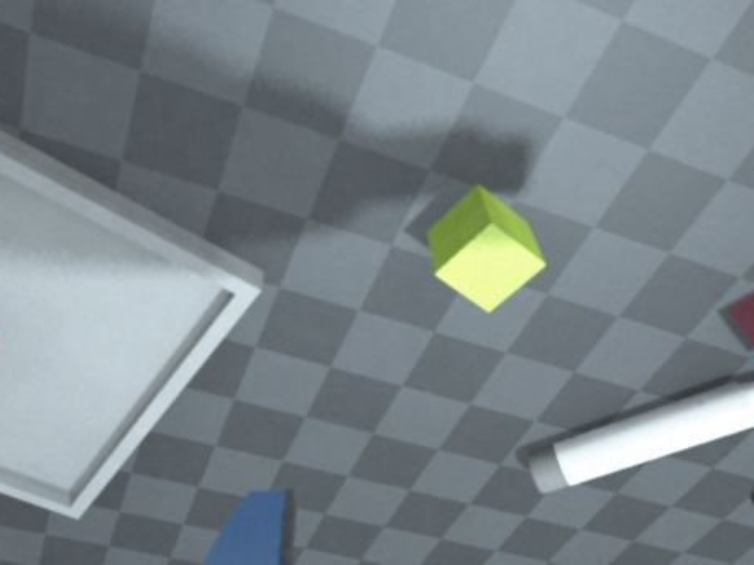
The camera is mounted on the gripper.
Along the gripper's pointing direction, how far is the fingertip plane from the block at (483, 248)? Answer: About 0.091 m.
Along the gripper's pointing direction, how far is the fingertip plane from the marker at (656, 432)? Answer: About 0.105 m.
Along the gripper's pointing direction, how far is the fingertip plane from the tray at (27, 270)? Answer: About 0.112 m.
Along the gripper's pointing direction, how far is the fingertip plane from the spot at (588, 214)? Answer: About 0.117 m.
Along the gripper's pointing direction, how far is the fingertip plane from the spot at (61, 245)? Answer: About 0.112 m.
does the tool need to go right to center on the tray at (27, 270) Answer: No.
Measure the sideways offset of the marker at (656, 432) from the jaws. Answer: Right: 0.094 m.
